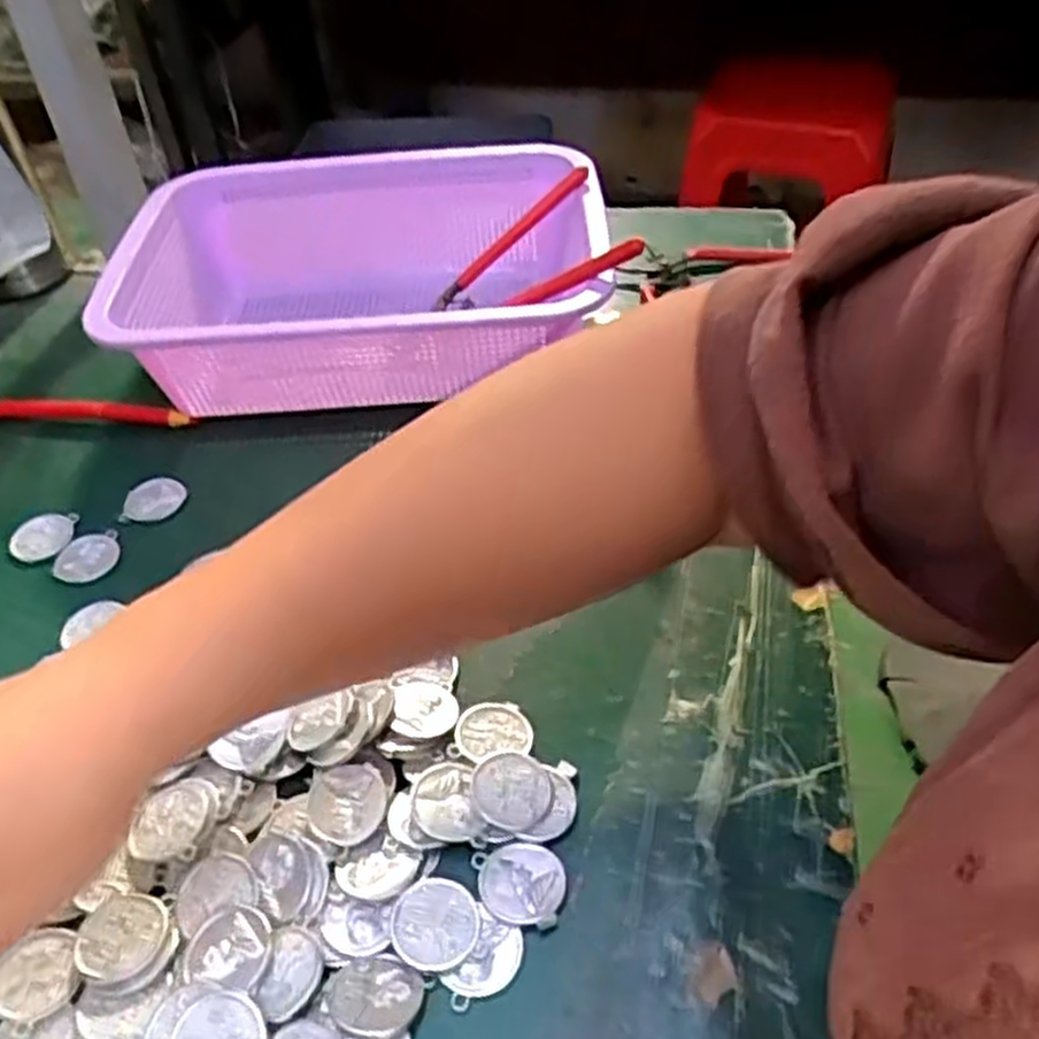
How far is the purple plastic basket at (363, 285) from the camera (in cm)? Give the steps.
Edge pixels: (83, 310), (613, 275)
Real size ≈ 30.5 cm
Apparent size = √((613 - 83)² + (310 - 275)²) = 531 px
Focal length ≈ 920 px
Depth = focal length × real size / apparent size = 920 × 30.5 / 531 = 52.8 cm
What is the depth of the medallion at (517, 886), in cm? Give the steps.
Edge pixels: (477, 885), (566, 885)
Real size ≈ 3.0 cm
Apparent size = 566 - 477 = 89 px
Depth = focal length × real size / apparent size = 920 × 3.0 / 89 = 31.0 cm
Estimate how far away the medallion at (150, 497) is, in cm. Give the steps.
Edge pixels: (125, 498), (187, 498)
Real size ≈ 3.2 cm
Apparent size = 187 - 125 = 62 px
Depth = focal length × real size / apparent size = 920 × 3.2 / 62 = 47.5 cm
